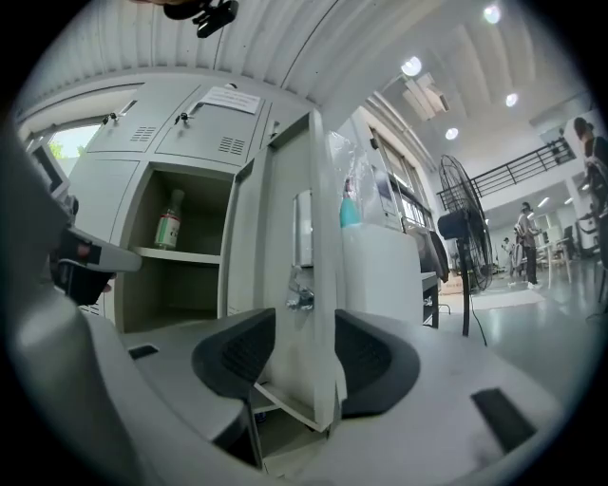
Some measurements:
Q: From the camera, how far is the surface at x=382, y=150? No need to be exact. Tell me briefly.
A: Approximately 282 centimetres.
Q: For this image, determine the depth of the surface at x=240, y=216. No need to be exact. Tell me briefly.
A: The surface at x=240, y=216 sits about 28 centimetres away.
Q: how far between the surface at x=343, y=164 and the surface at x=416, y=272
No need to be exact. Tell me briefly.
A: It's about 64 centimetres.
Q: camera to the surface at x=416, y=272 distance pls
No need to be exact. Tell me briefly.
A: Close to 60 centimetres.
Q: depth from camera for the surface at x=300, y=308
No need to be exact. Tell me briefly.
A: The camera is 14 centimetres from the surface at x=300, y=308.
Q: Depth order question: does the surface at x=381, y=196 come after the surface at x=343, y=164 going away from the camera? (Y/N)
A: Y
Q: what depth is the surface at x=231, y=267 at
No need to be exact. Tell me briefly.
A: Maybe 28 centimetres.
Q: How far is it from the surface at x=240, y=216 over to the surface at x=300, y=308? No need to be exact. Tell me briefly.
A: The distance is about 23 centimetres.
